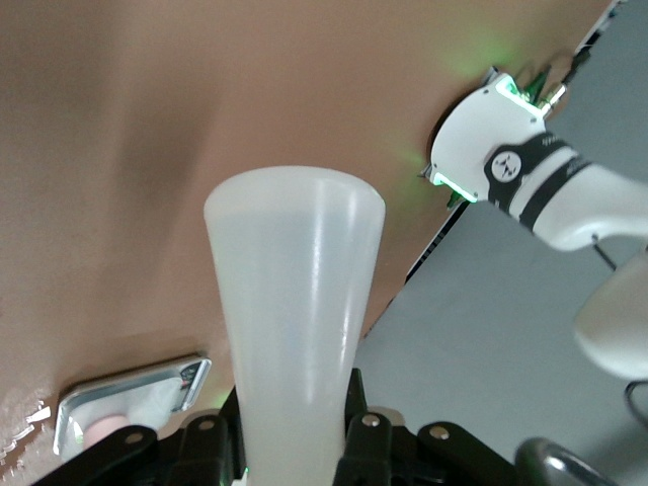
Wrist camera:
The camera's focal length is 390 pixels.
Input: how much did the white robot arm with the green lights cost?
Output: I can't tell the arm's price from a photo.
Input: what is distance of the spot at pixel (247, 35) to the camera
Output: 328 mm.
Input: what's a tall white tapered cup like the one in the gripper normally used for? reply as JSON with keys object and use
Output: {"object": "cup", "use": "holding liquids or other contents"}
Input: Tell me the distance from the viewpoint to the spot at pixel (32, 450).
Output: 550 mm.
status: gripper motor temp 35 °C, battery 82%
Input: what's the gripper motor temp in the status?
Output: The gripper motor temp is 35 °C.
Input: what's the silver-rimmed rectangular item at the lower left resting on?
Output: It's resting on the brown tabletop.
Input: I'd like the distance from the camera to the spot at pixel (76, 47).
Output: 267 mm.
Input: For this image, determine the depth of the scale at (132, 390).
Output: 524 mm.
